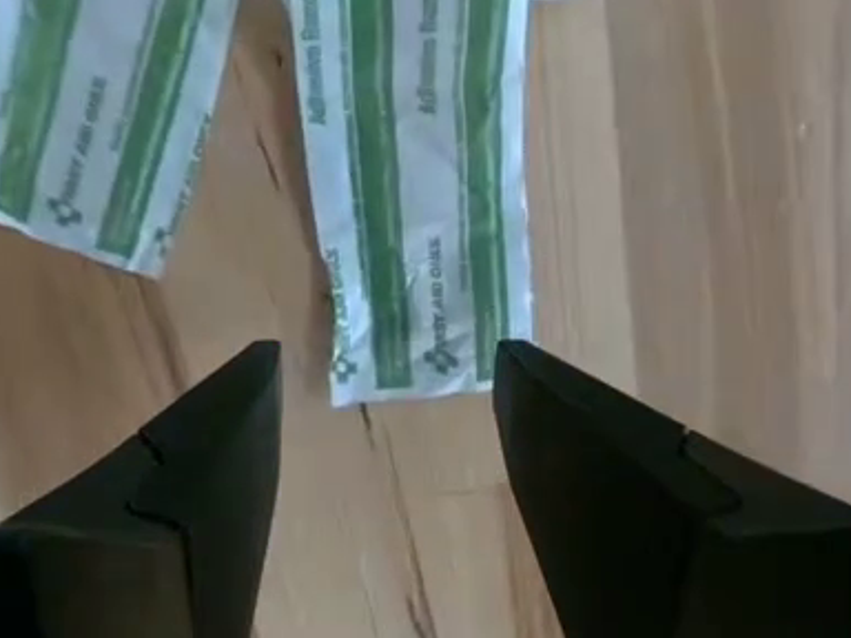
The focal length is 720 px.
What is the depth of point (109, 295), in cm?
13.4
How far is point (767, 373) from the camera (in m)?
0.148
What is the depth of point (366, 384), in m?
0.141
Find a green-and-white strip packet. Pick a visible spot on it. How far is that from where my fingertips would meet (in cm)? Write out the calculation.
Where the fingertips would meet: pixel (395, 368), depth ≈ 10.9 cm
Green-and-white strip packet: pixel (408, 7), depth ≈ 12.6 cm
Forward = object depth − fingertip depth = 12.6 − 10.9 = 1.7 cm
Right of the fingertips ≈ 0.4 cm
Down from the fingertips ≈ -6.1 cm
Total distance = √(forward² + right² + down²) = √(1.7² + 0.4² + (-6.1)²) = 6.3 cm
